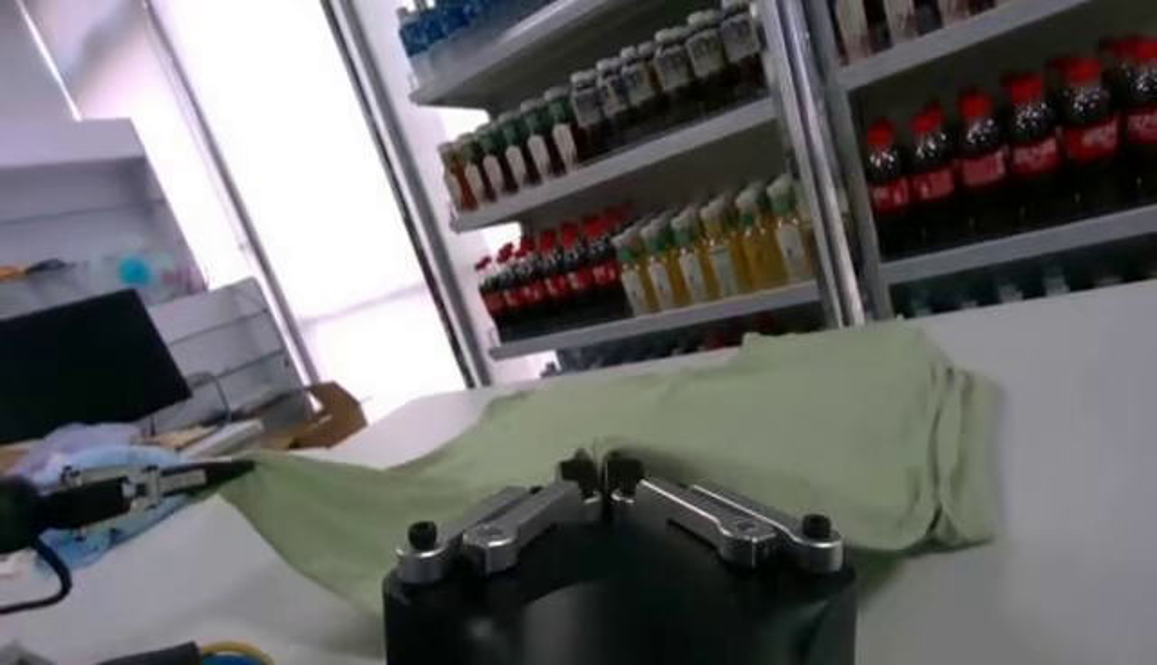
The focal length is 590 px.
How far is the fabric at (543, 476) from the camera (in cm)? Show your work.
Physical size ≈ 55.5 cm
Edge pixels: (243, 511), (992, 426)
Apparent size = √((992 - 243)² + (511 - 426)²) = 754 px
Distance from the camera = focal length × physical size / apparent size = 590 × 55.5 / 754 = 43.4 cm
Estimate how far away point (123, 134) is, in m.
3.00
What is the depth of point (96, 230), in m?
2.86
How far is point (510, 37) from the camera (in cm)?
133.4
